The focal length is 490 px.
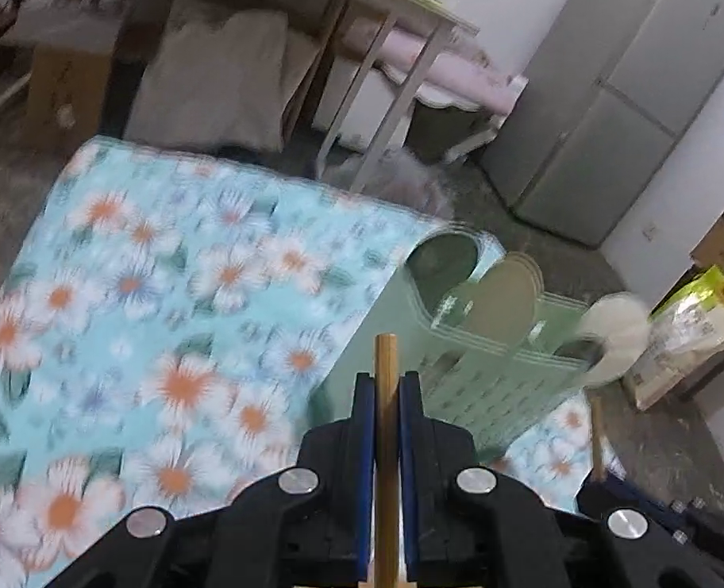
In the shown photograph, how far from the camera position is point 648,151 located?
6.378 ft

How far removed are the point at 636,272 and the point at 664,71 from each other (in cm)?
99.9

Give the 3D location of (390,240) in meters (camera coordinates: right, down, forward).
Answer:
(0.031, -0.059, 0.528)

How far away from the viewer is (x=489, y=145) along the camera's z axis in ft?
7.68

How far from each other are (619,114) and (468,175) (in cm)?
79.4

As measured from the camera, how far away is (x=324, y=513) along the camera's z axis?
0.08m

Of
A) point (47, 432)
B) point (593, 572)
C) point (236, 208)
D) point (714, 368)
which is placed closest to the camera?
point (593, 572)

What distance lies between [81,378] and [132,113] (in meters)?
1.21

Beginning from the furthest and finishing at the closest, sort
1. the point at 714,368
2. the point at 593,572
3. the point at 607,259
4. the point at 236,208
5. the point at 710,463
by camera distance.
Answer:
the point at 607,259
the point at 714,368
the point at 710,463
the point at 236,208
the point at 593,572

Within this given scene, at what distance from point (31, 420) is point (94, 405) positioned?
45mm

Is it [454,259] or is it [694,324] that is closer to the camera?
[454,259]

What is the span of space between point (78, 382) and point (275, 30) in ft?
4.55

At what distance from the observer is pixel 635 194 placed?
83.87 inches

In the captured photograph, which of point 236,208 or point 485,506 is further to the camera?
point 236,208

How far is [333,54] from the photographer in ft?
5.56

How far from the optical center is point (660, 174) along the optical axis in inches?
81.74

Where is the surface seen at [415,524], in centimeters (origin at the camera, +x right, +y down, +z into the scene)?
(0.9, 3.9, 7.5)

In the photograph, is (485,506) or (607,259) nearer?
(485,506)

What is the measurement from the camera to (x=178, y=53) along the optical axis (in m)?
1.17

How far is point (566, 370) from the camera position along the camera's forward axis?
296mm

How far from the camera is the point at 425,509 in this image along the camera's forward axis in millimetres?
76

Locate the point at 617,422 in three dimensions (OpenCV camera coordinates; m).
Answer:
(0.802, 0.418, 1.359)

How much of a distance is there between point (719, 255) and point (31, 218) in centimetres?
215.2
